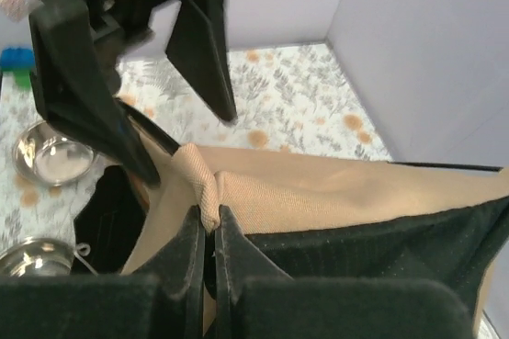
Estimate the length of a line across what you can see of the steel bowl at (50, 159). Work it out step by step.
True span ≈ 12.0 cm
Opposite edges: (17, 140), (81, 176)
Span in the image = √((81 - 17)² + (176 - 140)²) = 73 px
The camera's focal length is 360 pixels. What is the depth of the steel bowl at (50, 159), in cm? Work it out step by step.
Distance from the camera = focal length · true span / span in the image = 360 · 12.0 / 73 = 59.2 cm
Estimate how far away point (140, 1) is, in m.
0.202
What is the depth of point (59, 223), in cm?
55.4
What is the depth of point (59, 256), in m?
0.509
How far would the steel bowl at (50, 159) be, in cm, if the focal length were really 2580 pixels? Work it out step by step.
Distance from the camera = focal length · true span / span in the image = 2580 · 12.0 / 73 = 424.1 cm
